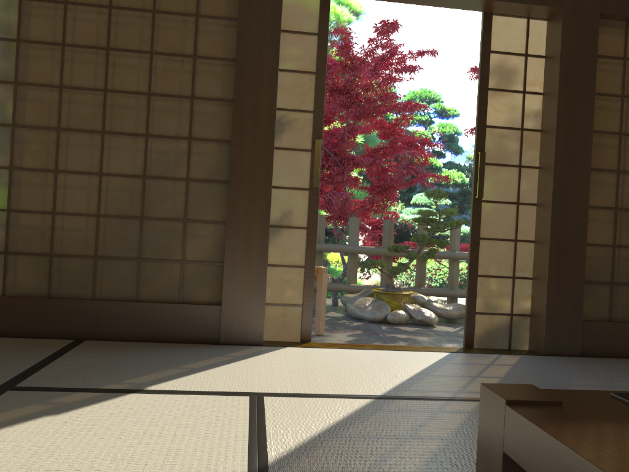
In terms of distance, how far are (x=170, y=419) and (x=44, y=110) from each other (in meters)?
2.19

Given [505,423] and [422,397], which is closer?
[505,423]

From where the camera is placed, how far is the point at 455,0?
137 inches

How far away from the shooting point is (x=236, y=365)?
8.97 ft

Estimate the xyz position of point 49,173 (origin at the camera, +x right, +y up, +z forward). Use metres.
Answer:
(-1.57, 0.37, 3.23)

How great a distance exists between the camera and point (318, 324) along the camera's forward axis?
14.1 feet

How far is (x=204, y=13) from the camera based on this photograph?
10.9 ft

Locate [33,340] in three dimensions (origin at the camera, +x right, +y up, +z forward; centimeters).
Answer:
(-157, -58, 304)

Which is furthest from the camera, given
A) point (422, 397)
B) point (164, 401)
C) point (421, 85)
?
point (421, 85)

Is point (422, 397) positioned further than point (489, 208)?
No

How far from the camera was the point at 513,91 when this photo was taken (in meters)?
3.65

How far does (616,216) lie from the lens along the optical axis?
363 cm

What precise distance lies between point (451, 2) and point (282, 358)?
246 cm

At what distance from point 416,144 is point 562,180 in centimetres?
389

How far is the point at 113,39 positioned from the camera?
3.27 meters

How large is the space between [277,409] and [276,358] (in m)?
0.86

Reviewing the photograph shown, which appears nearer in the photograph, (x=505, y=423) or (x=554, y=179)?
(x=505, y=423)

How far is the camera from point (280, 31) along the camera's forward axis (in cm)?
328

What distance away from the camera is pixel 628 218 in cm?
364

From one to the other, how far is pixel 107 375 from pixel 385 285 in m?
4.14

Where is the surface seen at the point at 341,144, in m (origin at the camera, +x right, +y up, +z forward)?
(0.33, 1.10, 6.51)

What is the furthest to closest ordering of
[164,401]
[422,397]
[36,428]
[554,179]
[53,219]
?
[554,179] → [53,219] → [422,397] → [164,401] → [36,428]

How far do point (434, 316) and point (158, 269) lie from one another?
277cm
